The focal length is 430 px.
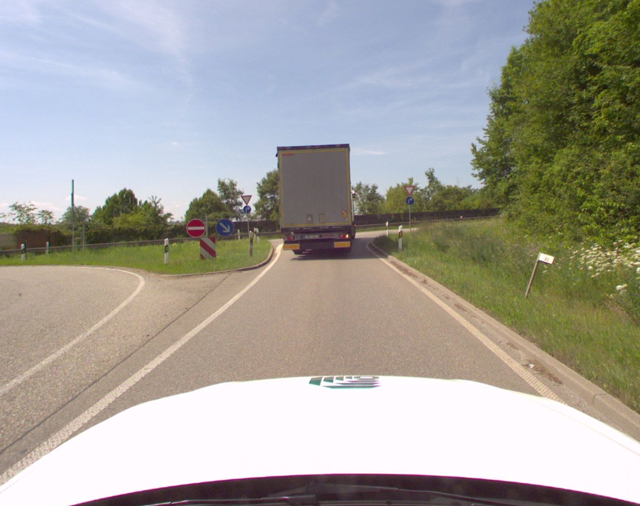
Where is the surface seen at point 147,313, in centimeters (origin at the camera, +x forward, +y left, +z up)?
(723, 279, -95)

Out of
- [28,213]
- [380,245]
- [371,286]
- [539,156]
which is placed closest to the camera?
[371,286]

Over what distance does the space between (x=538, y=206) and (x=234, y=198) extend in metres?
46.1

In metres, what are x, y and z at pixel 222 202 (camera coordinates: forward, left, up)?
(56.50, 12.73, 6.65)

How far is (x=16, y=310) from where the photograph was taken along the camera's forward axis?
328 inches

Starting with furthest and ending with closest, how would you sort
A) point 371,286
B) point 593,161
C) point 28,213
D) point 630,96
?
point 28,213
point 593,161
point 630,96
point 371,286

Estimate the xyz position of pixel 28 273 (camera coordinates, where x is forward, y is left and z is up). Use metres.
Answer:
(17.43, 11.38, -0.71)

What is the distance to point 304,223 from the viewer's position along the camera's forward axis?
14947 mm

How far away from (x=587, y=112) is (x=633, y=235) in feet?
17.3

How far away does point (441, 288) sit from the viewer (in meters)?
8.12

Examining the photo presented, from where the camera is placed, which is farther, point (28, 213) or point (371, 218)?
point (371, 218)

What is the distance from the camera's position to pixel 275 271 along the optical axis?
12.2 meters

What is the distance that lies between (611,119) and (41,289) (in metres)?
15.6

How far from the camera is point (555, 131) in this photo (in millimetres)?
15082

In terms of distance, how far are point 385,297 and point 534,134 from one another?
14.5 metres

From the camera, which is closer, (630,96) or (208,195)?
(630,96)

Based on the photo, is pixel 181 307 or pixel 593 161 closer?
pixel 181 307

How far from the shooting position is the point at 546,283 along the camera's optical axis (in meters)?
8.64

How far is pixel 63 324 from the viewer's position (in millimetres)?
6819

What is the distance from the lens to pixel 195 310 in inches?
285

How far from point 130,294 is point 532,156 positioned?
51.1 feet

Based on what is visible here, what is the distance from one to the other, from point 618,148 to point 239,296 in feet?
35.5

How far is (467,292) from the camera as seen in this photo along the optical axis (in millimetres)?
7186
